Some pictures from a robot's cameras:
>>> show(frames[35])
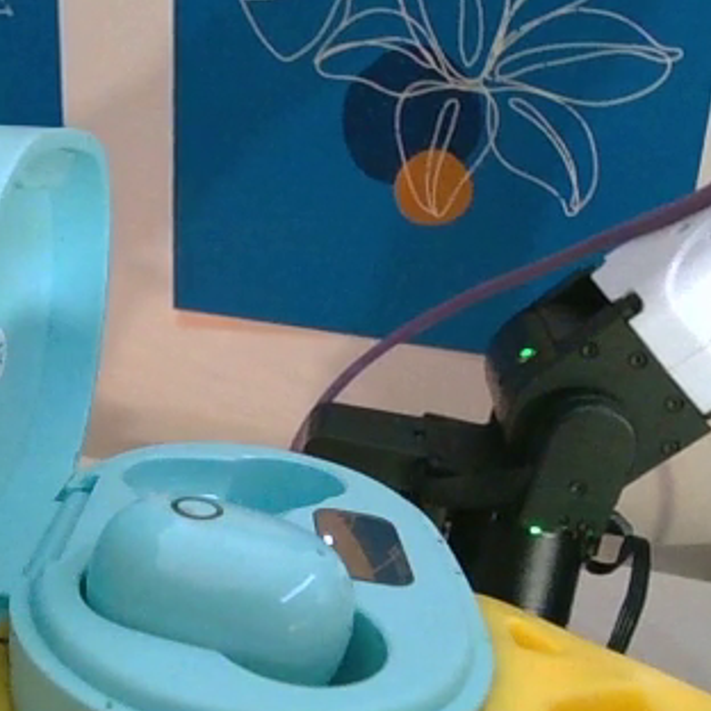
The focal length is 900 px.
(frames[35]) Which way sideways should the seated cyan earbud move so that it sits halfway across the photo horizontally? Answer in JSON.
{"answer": "right"}
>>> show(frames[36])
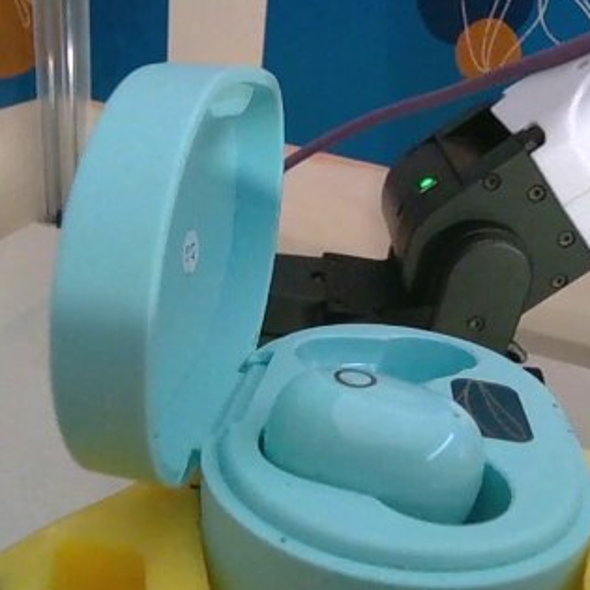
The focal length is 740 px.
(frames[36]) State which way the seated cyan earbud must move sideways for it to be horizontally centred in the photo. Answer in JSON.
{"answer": "left"}
